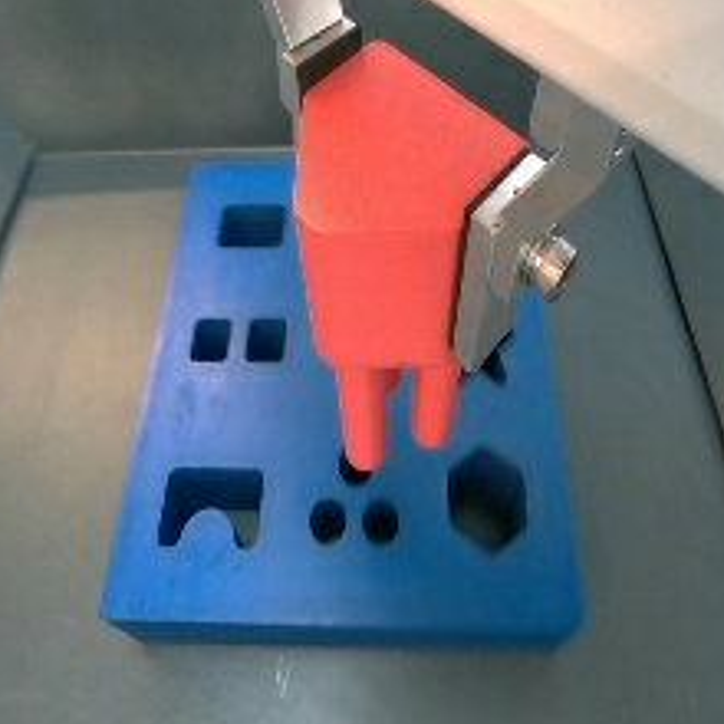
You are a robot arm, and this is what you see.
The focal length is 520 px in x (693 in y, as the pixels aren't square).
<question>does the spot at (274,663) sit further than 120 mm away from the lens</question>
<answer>yes</answer>
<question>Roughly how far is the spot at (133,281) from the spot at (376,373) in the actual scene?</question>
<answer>296 mm</answer>
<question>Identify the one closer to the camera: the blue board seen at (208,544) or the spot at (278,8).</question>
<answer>the spot at (278,8)</answer>
